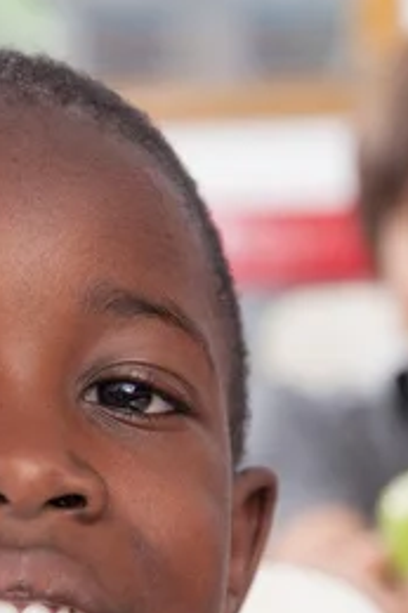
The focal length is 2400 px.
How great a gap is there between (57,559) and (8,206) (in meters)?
0.14

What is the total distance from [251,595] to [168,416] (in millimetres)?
403

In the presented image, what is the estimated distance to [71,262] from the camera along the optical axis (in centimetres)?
83

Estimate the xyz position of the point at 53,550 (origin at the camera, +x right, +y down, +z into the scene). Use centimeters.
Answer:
(-5, 8, 78)

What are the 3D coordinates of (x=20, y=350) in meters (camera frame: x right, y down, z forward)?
(-0.06, 0.01, 0.80)

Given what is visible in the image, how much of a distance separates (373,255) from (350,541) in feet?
2.27

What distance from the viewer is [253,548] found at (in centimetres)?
107

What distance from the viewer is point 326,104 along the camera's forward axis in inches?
176

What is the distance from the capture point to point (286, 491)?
7.82 feet

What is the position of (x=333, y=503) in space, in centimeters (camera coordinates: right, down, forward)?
(13, 19, 236)

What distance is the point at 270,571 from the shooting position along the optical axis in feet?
4.18

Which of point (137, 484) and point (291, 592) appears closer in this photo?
point (137, 484)

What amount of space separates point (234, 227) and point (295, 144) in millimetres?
279

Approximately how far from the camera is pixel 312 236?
425 centimetres

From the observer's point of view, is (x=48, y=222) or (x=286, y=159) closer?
(x=48, y=222)

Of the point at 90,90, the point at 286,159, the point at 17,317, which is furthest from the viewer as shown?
the point at 286,159

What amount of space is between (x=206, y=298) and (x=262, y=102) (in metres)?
3.58

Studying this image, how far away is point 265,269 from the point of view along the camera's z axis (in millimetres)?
4173

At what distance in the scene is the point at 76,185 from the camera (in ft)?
2.86

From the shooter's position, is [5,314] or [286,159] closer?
[5,314]

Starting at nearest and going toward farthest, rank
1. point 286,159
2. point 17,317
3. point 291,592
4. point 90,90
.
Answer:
point 17,317 < point 90,90 < point 291,592 < point 286,159

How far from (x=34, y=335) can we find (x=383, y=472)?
1.67m

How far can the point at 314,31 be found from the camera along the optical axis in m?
4.54
